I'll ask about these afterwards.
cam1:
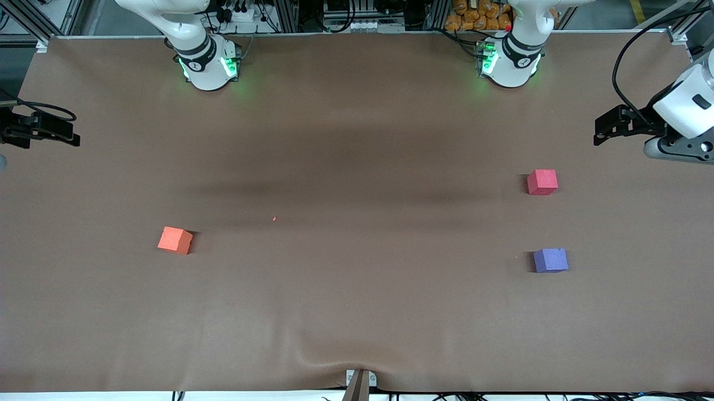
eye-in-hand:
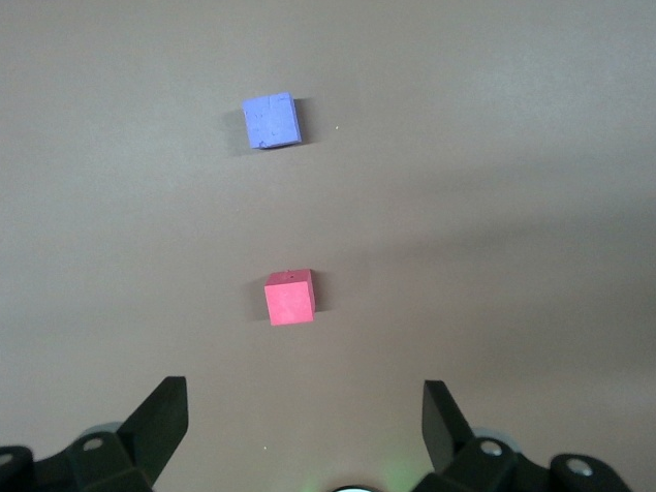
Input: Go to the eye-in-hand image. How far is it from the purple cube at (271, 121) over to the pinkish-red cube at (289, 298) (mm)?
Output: 234 mm
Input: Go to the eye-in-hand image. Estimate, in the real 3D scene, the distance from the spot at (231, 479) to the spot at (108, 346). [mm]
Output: 309 mm
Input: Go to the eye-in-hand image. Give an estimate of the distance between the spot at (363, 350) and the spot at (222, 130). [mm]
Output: 390 mm
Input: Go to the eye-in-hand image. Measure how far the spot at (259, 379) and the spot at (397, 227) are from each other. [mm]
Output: 327 mm
